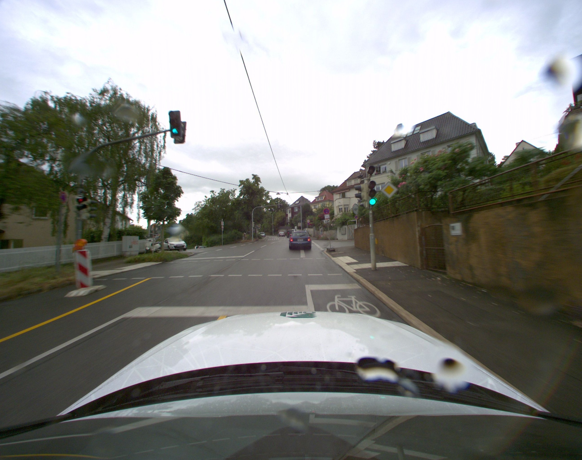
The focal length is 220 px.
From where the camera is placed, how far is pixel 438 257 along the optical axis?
23.4ft

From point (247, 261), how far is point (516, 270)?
9329 mm

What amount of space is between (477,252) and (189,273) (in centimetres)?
865

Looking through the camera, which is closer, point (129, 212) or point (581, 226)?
point (581, 226)

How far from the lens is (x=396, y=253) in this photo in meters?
8.93

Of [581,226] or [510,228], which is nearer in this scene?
[581,226]

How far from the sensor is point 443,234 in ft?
19.9

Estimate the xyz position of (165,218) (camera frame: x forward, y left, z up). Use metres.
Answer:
(13.43, 7.97, 0.63)

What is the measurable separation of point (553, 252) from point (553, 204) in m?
0.75

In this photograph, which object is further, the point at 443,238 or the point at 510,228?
the point at 443,238

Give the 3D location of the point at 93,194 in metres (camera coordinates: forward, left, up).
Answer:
(13.53, 12.52, 2.11)

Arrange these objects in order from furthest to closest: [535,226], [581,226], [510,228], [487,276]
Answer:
1. [487,276]
2. [510,228]
3. [535,226]
4. [581,226]

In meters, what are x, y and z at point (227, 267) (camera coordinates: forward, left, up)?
(8.97, 2.79, -1.59)

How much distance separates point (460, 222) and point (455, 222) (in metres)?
0.11

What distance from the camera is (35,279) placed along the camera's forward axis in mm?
6527

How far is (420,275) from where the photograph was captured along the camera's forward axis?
242 inches

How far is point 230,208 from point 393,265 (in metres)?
33.7

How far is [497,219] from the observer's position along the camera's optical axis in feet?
14.4

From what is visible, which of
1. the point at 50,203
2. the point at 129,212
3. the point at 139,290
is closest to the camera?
the point at 139,290

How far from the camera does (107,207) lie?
1467 cm

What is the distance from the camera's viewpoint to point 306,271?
7.78 meters

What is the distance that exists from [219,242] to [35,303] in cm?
3026

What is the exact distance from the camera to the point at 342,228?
30089mm
